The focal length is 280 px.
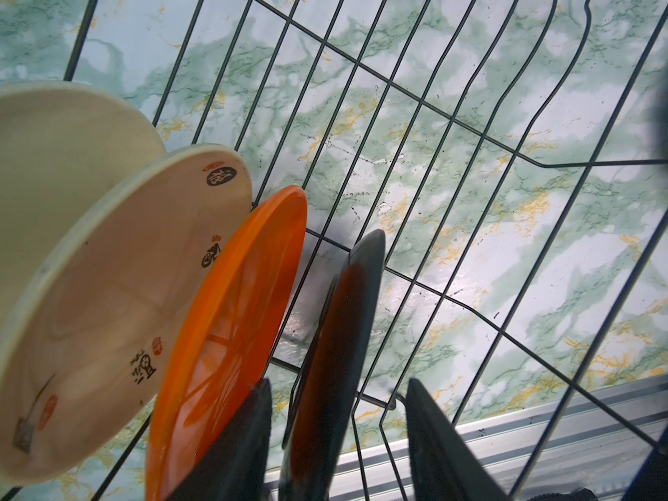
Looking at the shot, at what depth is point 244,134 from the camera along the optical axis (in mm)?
194

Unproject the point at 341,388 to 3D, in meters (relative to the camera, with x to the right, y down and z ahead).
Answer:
(0.003, 0.042, 0.096)

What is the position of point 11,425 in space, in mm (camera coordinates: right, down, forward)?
(-104, 53, 96)

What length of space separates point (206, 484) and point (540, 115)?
29.6cm

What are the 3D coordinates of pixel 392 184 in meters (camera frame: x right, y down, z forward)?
(0.048, -0.051, 0.226)

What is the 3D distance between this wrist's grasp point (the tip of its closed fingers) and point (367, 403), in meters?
0.188

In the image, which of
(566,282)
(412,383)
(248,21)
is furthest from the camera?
(566,282)

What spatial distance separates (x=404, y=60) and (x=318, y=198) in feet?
0.390

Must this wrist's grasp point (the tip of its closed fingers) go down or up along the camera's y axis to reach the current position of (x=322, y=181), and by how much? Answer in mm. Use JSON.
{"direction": "up", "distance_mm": 97}

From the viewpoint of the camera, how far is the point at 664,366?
0.279m

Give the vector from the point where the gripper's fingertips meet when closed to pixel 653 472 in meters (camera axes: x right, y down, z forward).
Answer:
(0.122, 0.035, 0.014)

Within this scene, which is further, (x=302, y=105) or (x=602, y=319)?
(x=602, y=319)

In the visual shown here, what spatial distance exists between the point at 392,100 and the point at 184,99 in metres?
0.158

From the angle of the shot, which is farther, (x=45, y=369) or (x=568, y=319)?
(x=568, y=319)

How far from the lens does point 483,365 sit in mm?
264

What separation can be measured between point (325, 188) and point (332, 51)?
0.313 feet

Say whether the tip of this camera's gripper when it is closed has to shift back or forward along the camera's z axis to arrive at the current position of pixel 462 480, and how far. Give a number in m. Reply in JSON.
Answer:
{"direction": "back", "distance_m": 0.039}

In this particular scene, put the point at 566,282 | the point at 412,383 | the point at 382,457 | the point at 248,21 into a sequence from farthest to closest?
the point at 382,457
the point at 566,282
the point at 248,21
the point at 412,383

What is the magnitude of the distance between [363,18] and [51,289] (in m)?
0.234

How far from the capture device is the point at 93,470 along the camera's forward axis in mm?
256

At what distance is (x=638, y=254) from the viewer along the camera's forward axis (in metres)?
0.254

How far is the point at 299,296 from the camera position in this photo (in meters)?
0.239

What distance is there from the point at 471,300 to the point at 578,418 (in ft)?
0.547

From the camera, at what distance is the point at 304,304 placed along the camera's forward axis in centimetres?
24.0

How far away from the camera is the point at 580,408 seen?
11.08 inches

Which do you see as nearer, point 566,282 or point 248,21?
point 248,21

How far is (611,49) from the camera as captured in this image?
0.217 metres
